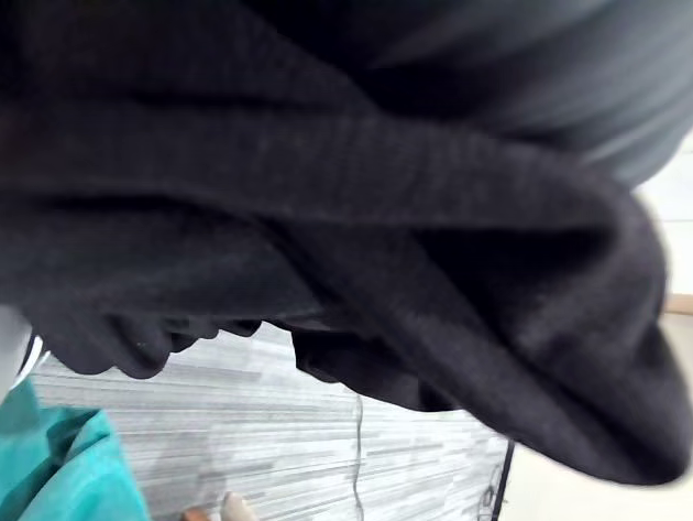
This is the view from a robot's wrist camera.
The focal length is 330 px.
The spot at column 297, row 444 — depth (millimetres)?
approximately 982 mm
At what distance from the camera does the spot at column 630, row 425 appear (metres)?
approximately 0.064 m
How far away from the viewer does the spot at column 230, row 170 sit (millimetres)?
approximately 54 mm
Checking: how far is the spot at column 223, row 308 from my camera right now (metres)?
approximately 0.071 m
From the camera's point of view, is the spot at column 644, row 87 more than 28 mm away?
yes
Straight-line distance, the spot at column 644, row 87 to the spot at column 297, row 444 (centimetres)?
approximately 111.0 cm
